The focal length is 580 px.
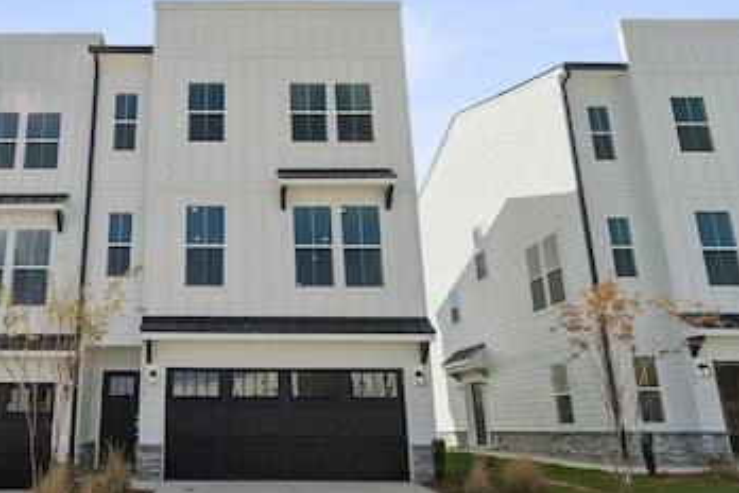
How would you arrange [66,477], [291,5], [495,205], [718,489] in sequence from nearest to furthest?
[66,477]
[718,489]
[291,5]
[495,205]

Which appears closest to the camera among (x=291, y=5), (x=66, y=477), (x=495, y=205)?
(x=66, y=477)

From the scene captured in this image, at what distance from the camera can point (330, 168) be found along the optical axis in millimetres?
14865

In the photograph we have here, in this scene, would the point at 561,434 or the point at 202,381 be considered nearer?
the point at 202,381

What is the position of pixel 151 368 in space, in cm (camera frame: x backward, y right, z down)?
(-1280, -514, 287)

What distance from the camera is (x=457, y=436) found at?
996 inches

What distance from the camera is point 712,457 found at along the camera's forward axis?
1558 centimetres

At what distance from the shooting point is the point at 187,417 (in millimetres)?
12975

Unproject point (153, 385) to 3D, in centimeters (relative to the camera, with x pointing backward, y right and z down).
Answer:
(-1279, -508, 327)

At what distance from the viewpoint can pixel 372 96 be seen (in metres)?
15.8

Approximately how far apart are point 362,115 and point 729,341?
35.5 feet

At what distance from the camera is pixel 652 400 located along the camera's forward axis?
16302mm

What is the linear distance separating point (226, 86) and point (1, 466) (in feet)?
36.0

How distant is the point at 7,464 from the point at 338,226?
31.9ft

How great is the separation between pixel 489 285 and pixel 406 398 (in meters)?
9.19

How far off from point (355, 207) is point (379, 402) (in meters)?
4.79

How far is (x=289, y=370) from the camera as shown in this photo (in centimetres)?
1354

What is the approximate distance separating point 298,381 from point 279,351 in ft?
2.73

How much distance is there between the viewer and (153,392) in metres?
12.8

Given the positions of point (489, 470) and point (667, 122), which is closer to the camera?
point (489, 470)

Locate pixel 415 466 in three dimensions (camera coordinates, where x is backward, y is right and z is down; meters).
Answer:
(-13.47, 0.91, 5.01)

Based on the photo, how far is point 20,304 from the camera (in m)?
12.8
